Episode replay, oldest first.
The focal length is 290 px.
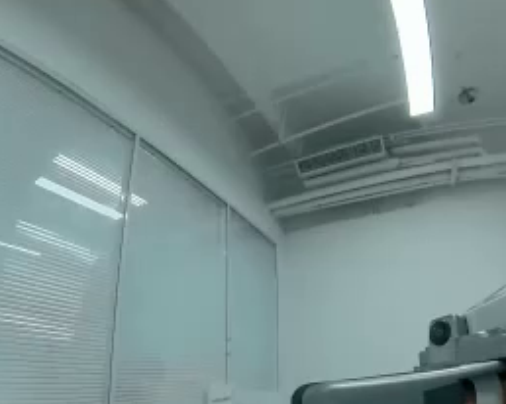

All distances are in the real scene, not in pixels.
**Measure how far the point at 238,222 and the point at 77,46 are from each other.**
1.84 meters

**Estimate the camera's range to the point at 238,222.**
2.74 meters

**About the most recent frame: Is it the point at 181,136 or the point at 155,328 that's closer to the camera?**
the point at 155,328

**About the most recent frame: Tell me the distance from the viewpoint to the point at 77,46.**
1.58 meters

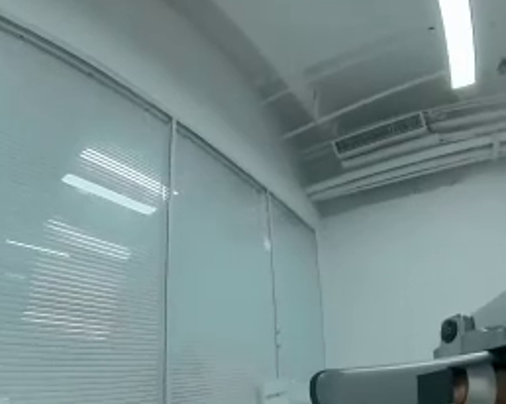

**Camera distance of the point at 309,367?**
2.35 meters

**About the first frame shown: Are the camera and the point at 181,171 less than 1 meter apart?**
no

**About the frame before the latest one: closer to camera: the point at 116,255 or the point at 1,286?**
the point at 1,286

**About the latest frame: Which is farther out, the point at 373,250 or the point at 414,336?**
the point at 373,250

